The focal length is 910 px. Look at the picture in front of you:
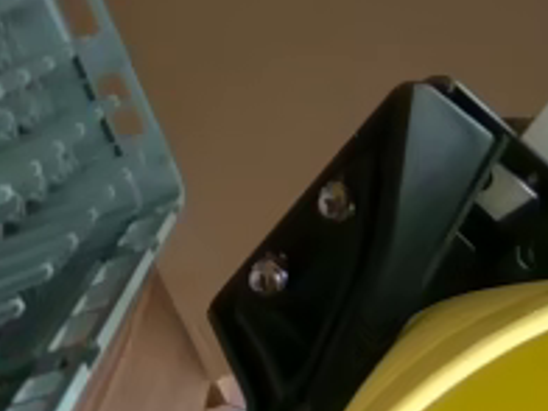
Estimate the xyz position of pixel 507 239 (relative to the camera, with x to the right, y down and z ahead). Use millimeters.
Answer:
(47, 7, 184)

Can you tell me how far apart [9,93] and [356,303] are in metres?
0.577

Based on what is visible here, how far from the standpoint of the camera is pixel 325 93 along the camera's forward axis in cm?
88.1

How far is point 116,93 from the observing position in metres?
0.850

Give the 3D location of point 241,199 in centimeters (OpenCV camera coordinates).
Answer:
(-3.2, -0.4, 91.7)

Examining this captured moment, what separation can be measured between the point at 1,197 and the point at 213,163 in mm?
332

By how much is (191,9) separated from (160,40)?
4.1 cm

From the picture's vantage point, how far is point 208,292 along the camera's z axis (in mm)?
962

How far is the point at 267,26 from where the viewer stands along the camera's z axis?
86.3 cm

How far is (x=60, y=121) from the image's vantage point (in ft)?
2.481

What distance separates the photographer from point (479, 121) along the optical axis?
0.180m

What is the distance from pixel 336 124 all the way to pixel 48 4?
28.8 cm

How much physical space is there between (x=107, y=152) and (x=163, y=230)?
107 mm

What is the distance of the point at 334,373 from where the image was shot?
157mm

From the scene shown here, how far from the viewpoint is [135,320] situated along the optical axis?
2.889 feet

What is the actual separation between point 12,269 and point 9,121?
0.144 metres

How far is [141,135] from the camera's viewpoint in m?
0.843

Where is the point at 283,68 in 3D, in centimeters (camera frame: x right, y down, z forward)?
(0.9, -12.8, 87.4)
